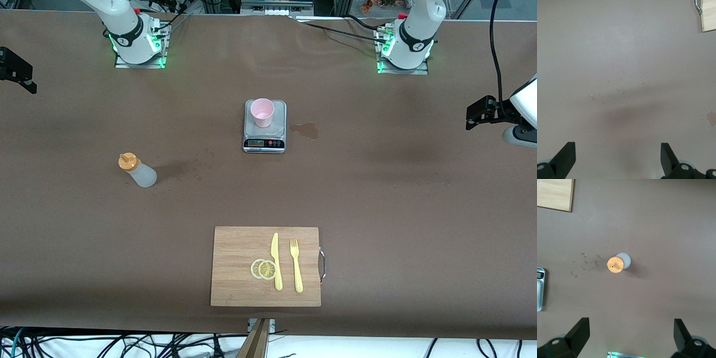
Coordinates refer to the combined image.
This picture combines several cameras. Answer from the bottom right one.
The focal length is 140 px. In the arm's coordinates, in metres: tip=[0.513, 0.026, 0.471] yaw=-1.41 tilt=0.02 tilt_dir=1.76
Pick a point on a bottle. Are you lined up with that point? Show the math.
Bottle: pixel (619, 263)
Where the gripper would land: (641, 270)
Gap right in the image: about -0.068 m
Gap up in the image: about 0.041 m
Image right, in the arm's axes = (cos(yaw), sin(yaw)) = (cos(-1.41), sin(-1.41)) = (0.160, -0.987)
Image up, in the arm's axes = (-sin(yaw), cos(yaw)) = (0.987, 0.160)
Move = gap right * image right + gap up * image up = -0.068 * (0.160, -0.987) + 0.041 * (0.987, 0.160) = (0.030, 0.074) m
New position = tip + move = (0.513, 0.026) + (0.030, 0.074) = (0.543, 0.100) m
Length of the move = sqrt(0.030^2 + 0.074^2) = 0.080 m
Lined up (within 0.02 m)? 0.080 >= 0.02, so no
